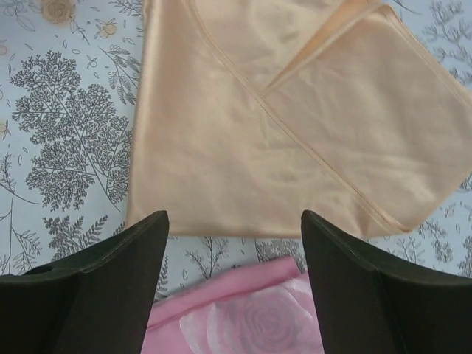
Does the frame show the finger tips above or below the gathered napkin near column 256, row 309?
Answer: Above.
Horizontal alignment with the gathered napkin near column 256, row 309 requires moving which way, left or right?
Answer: Right.
